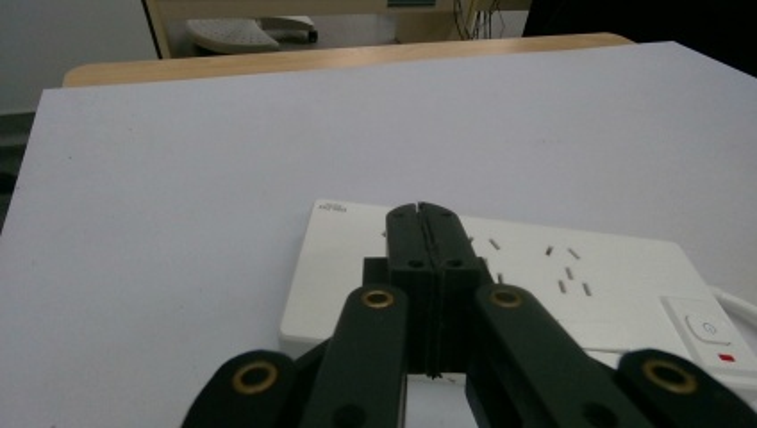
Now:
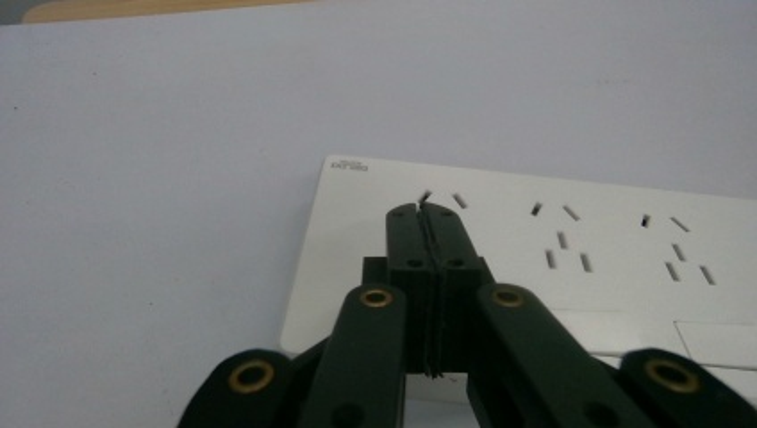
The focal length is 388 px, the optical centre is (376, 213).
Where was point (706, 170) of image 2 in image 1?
[611, 213]
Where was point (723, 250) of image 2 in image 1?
[601, 272]
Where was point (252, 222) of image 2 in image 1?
[258, 249]
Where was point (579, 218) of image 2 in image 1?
[499, 248]
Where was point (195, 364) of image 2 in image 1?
[216, 351]
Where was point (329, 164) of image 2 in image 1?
[317, 206]
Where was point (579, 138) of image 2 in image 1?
[515, 187]
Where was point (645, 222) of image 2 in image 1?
[548, 251]
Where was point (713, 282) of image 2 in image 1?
[589, 294]
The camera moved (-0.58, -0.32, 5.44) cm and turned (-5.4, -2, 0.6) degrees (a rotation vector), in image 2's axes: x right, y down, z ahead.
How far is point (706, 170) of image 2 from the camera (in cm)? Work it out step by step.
Same point in image 1: (611, 213)
Lens distortion: small
Without the rotation = (611, 213) rotated by (5.4, 2, -0.6) degrees = (631, 173)
Shift in x = 631 - 706 = -75 px
Pixels from centre = 631 - 376 = 255 px
Depth = (focal length · move right - pixels from centre · move ahead) / shift = (388 · (-0.58) - 255 · 5.44) / (-75) = (-225.04 - 1387.2) / (-75) = -1612.24 / (-75) = 21.5 cm
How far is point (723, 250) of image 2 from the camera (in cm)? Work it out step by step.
Same point in image 1: (601, 272)
Lens distortion: small
Without the rotation = (601, 272) rotated by (5.4, 2, -0.6) degrees = (618, 233)
Shift in x = 618 - 723 = -105 px
Pixels from centre = 618 - 376 = 242 px
Depth = (focal length · move right - pixels from centre · move ahead) / shift = (388 · (-0.58) - 242 · 5.44) / (-105) = (-225.04 - 1316.48) / (-105) = -1541.52 / (-105) = 14.7 cm
